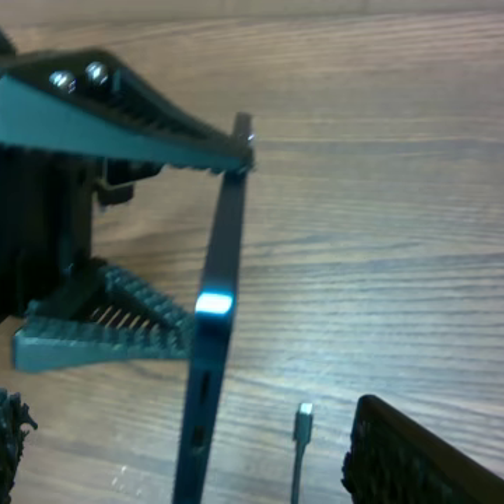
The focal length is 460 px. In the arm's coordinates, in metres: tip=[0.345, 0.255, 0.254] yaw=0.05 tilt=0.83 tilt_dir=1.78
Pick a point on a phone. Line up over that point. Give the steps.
Phone: at (216, 322)
Where the gripper would land: (192, 417)
Gap right in the picture ~ 0.007 m
Gap up in the picture ~ 0.017 m
Picture right, in the arm's axes = (cos(yaw), sin(yaw)) = (cos(0.05), sin(0.05)) = (0.999, 0.050)
Picture up, in the arm's axes = (-sin(yaw), cos(yaw)) = (-0.050, 0.999)
Move = gap right * picture right + gap up * picture up = 0.007 * (0.999, 0.050) + 0.017 * (-0.050, 0.999) = (0.006, 0.017) m
New position = tip + move = (0.345, 0.255) + (0.006, 0.017) = (0.351, 0.272) m
Distance to move = sqrt(0.006**2 + 0.017**2) = 0.018 m
Lined up before moving (within 0.02 m)? 0.018 < 0.02, so yes
